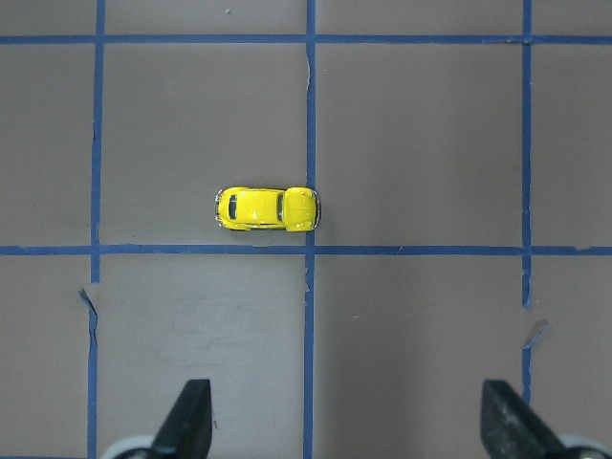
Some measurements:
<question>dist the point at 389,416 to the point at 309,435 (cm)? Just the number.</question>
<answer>9.1</answer>
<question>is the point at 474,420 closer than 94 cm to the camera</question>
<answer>Yep</answer>
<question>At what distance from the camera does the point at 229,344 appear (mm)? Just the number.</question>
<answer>490</answer>
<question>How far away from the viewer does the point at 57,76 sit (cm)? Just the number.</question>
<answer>49.6</answer>
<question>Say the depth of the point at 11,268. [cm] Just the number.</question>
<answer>49.3</answer>
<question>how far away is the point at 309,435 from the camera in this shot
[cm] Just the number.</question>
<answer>48.8</answer>
